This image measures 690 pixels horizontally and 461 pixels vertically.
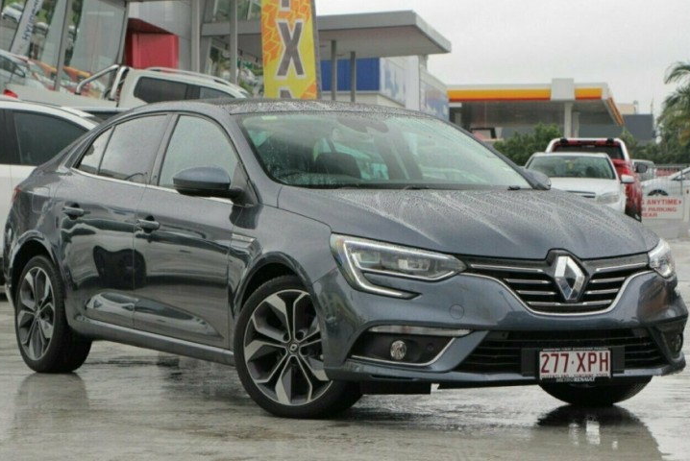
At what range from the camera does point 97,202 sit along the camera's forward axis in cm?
826

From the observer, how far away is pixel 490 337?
6309 millimetres

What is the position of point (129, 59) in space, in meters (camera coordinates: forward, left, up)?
(42.93, 6.15, 4.89)

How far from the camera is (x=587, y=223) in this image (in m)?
6.81

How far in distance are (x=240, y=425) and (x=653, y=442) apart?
1.79m

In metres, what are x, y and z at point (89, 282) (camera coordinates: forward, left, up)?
(8.24, 1.40, -0.29)

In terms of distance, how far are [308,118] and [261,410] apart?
1.57 metres

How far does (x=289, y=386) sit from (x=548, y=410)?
1376 mm

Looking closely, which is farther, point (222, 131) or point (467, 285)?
point (222, 131)

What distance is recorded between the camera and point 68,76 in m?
36.3

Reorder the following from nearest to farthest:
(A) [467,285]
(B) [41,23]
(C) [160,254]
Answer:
(A) [467,285] → (C) [160,254] → (B) [41,23]

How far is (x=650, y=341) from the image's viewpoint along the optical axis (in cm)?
668

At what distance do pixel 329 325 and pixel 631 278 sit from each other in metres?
1.35

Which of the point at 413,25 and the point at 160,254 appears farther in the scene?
the point at 413,25

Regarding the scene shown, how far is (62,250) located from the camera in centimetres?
849

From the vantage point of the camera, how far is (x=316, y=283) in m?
6.50

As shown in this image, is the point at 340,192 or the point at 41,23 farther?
the point at 41,23

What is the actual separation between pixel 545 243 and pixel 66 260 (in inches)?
124

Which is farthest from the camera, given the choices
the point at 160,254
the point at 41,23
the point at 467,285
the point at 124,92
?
the point at 41,23

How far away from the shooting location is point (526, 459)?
5.87 meters

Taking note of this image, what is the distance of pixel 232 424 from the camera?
6747 mm

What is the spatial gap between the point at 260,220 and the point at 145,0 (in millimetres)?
32467

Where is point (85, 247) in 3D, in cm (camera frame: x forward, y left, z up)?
(829, 143, -9)
